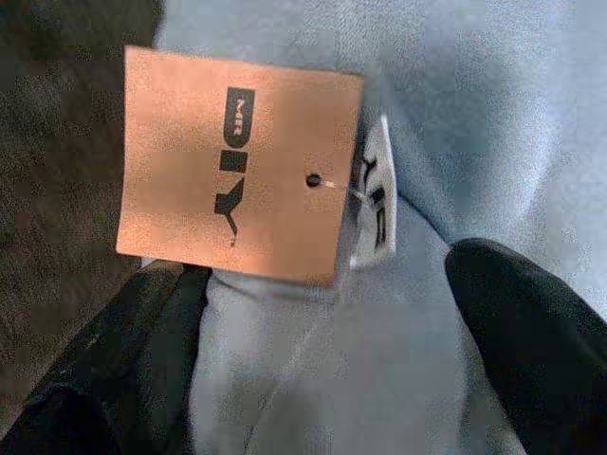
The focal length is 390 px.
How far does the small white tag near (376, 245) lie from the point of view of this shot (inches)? 3.3 in
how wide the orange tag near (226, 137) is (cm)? 4.7 cm
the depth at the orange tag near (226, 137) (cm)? 7.9 cm
